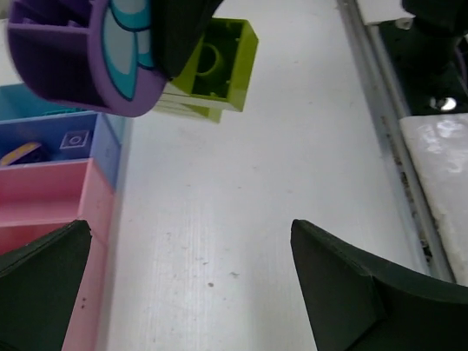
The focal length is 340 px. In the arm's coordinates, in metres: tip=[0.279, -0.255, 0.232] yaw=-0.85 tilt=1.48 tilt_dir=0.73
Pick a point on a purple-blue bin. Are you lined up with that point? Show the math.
Purple-blue bin: at (79, 31)
Going straight down, the gripper lands at: (232, 330)
Gap right in the image ≈ -0.011 m
Gap up in the image ≈ 0.012 m
Image right, in the arm's axes = (cos(yaw), sin(yaw)) = (cos(-0.85), sin(-0.85)) = (0.660, -0.751)
Image up, in the arm's axes = (-sin(yaw), cos(yaw)) = (0.751, 0.660)
Move = gap right × image right + gap up × image up = -0.011 × (0.660, -0.751) + 0.012 × (0.751, 0.660) = (0.002, 0.016) m
Target = tip + move = (0.279, -0.255) + (0.002, 0.016) = (0.281, -0.239) m
Distance to move = √(0.002² + 0.016²) = 0.016 m
Lined up (within 0.02 m)? 0.016 < 0.02, so yes
